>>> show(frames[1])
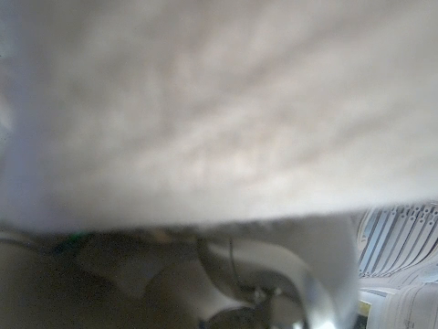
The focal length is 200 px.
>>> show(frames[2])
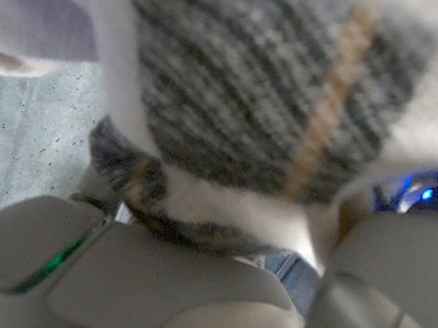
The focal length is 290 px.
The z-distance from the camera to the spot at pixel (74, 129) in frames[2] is 537 millimetres.
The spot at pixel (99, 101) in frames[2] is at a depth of 570 millimetres.
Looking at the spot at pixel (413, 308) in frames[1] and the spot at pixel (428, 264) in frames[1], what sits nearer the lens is the spot at pixel (428, 264) in frames[1].
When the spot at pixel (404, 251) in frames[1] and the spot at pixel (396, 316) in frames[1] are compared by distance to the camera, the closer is the spot at pixel (404, 251) in frames[1].
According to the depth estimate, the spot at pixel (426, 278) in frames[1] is 429 millimetres from the camera.
